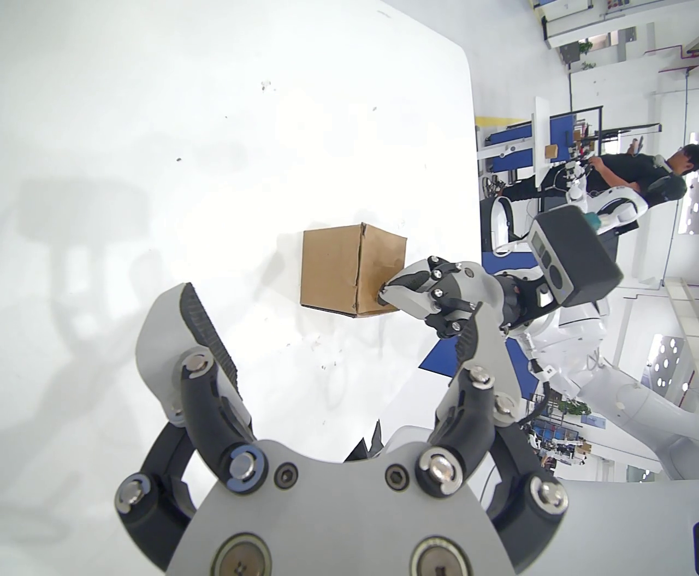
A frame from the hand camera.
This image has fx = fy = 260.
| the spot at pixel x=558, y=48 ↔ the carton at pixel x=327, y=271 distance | 315 inches |
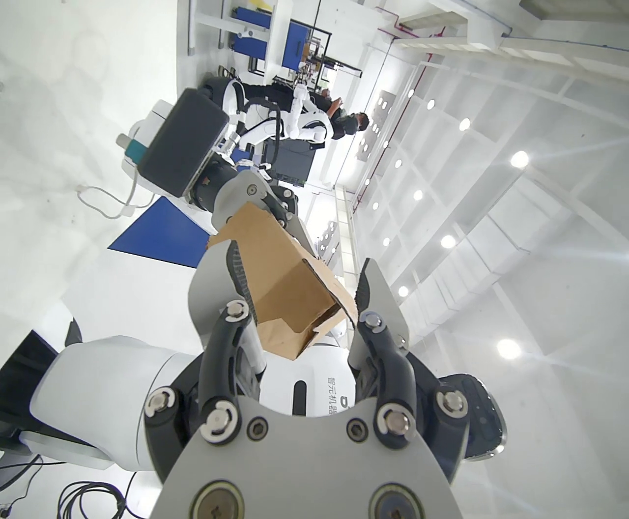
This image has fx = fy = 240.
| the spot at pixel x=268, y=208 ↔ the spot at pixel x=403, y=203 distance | 277 inches |
